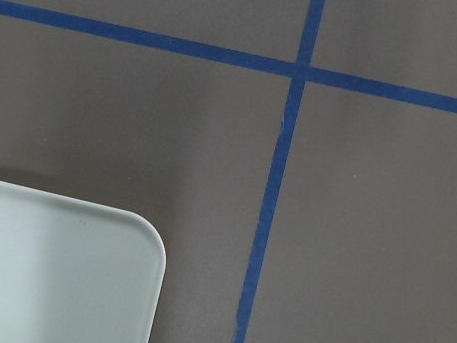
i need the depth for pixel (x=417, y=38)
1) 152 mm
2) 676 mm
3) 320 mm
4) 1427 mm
3)
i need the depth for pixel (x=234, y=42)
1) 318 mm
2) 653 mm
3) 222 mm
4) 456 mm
1)
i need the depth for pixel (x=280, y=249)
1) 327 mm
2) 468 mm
1)
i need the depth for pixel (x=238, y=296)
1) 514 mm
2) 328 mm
2)
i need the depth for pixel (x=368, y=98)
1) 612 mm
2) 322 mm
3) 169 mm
2)
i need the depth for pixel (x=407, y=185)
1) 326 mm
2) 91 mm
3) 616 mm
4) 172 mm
1)
